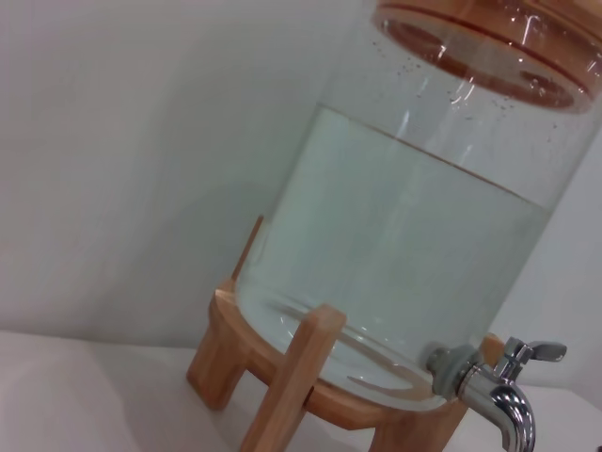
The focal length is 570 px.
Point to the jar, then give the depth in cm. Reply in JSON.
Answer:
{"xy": [414, 227], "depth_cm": 26.9}

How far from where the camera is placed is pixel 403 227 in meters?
0.270

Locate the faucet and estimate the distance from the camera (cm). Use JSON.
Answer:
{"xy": [494, 396], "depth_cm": 27.6}

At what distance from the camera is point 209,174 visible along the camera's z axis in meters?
0.414

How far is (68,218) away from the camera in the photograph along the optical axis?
381 mm

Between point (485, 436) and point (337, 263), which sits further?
point (485, 436)

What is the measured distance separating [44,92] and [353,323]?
0.736 ft

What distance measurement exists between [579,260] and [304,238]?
562mm

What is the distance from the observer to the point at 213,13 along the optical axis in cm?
36.7

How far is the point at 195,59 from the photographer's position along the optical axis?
0.373 m

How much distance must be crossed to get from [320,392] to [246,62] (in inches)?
9.04

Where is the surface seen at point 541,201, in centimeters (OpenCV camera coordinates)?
(11.7, -1.3, 27.5)

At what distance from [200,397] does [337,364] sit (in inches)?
6.61

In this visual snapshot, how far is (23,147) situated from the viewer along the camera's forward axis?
34.8 cm

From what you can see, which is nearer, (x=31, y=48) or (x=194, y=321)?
(x=31, y=48)

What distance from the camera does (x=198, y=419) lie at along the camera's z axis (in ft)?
1.277

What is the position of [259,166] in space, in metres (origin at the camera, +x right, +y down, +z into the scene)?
(-0.027, -0.047, 0.429)

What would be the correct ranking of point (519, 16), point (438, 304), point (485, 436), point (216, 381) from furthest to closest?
1. point (485, 436)
2. point (216, 381)
3. point (438, 304)
4. point (519, 16)

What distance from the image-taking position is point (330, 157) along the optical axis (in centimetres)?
28.3
